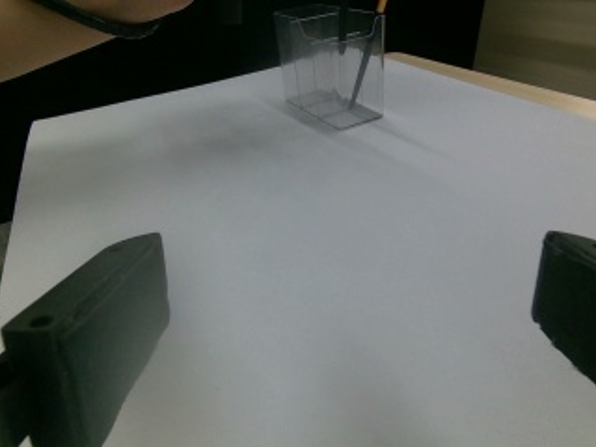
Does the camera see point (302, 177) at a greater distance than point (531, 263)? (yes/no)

Yes.

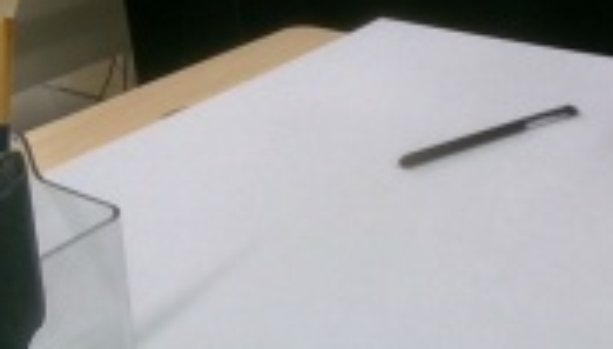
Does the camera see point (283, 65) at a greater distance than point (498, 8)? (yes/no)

No.

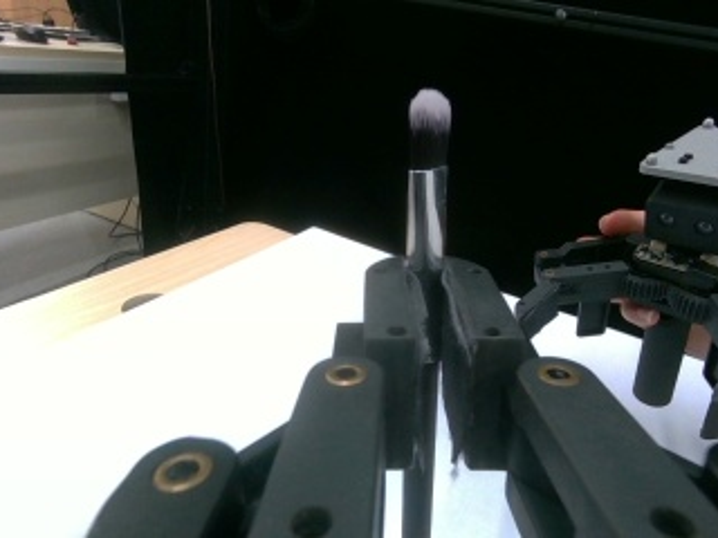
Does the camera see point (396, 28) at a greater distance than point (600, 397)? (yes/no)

Yes.

